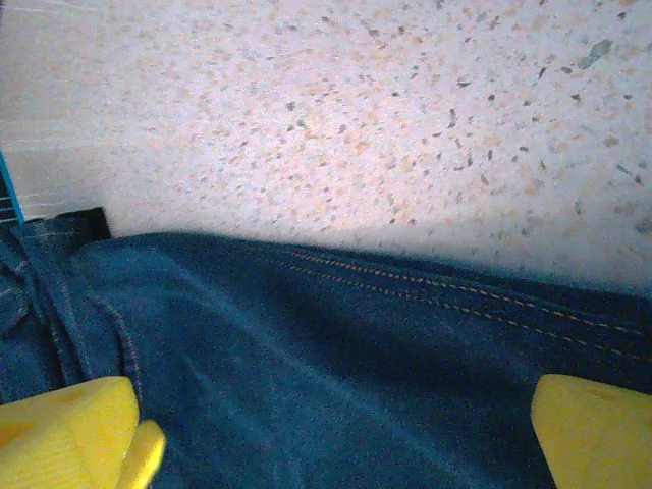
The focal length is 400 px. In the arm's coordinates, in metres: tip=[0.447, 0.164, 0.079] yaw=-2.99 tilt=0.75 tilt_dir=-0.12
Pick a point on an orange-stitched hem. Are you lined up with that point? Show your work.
Orange-stitched hem: at (457, 300)
Where the gripper would land if lowered vertically: (440, 321)
Error right in the picture: about 0.004 m
Error up in the picture: about 0.007 m
Picture right, in the arm's axes = (cos(yaw), sin(yaw)) = (cos(-2.99), sin(-2.99)) = (-0.989, -0.151)
Picture up, in the arm's axes = (-sin(yaw), cos(yaw)) = (0.151, -0.989)
Move = error right * picture right + error up * picture up = 0.004 * (-0.989, -0.151) + 0.007 * (0.151, -0.989) = (-0.003, -0.008) m
Goal = tip + move = (0.447, 0.164) + (-0.003, -0.008) = (0.444, 0.156) m
Distance to move = sqrt((-0.003)^2 + (-0.008)^2) = 0.009 m
Lined up (within 0.02 m)? 0.009 < 0.02, so yes
